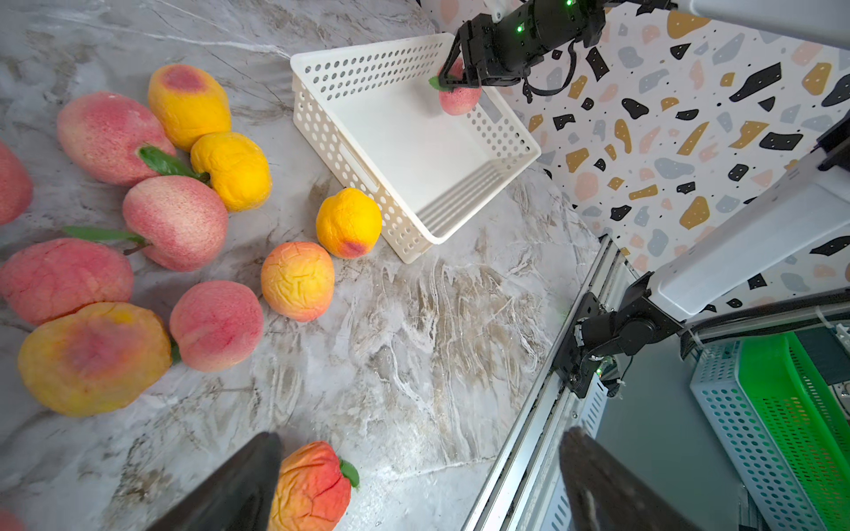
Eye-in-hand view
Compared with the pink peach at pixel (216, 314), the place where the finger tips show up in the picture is lower.
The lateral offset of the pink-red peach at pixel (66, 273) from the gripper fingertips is 23.5 cm left.
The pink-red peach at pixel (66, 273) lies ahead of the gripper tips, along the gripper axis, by 11.6 cm.
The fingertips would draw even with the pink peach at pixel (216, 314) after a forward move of 12.2 cm.
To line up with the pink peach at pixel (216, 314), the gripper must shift left.
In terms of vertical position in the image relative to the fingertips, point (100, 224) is further up.
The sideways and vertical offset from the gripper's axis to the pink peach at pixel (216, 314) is 15.0 cm left and 3.5 cm down.
